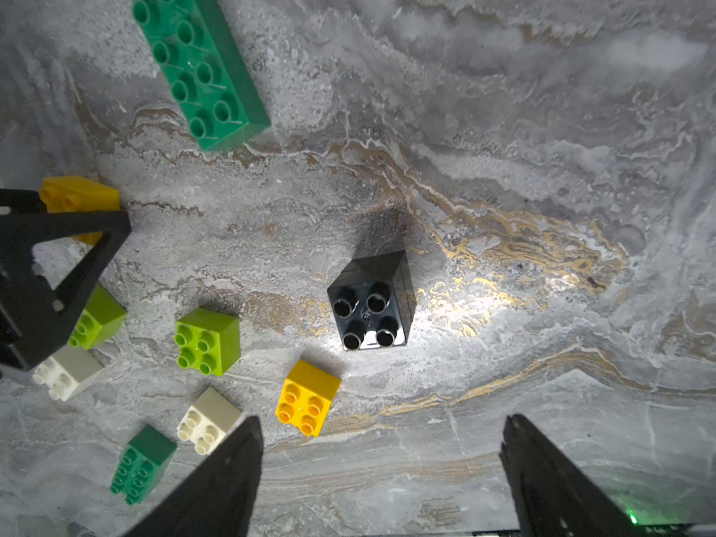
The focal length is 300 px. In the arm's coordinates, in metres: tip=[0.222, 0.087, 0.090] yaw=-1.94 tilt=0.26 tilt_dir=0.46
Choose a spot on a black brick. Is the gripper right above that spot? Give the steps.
Black brick: pixel (372, 308)
Spot straight below the gripper: (417, 313)
Gap right in the image ≈ -0.016 m
Gap up in the image ≈ 0.021 m
Image right, in the arm's axes = (cos(yaw), sin(yaw)) = (cos(-1.94), sin(-1.94)) = (-0.361, -0.933)
Image up, in the arm's axes = (-sin(yaw), cos(yaw)) = (0.933, -0.361)
Move = gap right × image right + gap up × image up = -0.016 × (-0.361, -0.933) + 0.021 × (0.933, -0.361) = (0.025, 0.007) m
New position = tip + move = (0.222, 0.087) + (0.025, 0.007) = (0.247, 0.094) m
Length of the move = √(0.025² + 0.007²) = 0.026 m
Lined up (within 0.02 m)? 0.026 ≥ 0.02, so no
